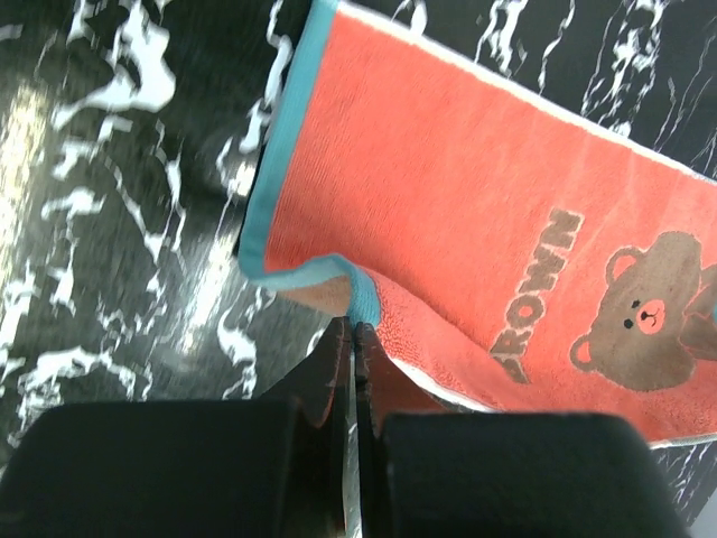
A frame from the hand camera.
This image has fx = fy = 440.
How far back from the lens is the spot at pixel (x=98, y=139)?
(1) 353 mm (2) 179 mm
(2) 179 mm
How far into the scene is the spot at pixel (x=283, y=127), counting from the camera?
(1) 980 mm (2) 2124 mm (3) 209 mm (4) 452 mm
(3) 209 mm
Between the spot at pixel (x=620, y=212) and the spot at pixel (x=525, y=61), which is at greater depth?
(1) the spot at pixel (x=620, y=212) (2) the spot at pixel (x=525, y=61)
(1) the spot at pixel (x=620, y=212)
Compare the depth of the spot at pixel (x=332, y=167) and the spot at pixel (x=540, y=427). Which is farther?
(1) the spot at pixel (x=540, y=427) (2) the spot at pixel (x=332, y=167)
(2) the spot at pixel (x=332, y=167)
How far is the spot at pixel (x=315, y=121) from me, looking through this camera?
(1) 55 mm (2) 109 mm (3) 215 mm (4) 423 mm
(3) 215 mm
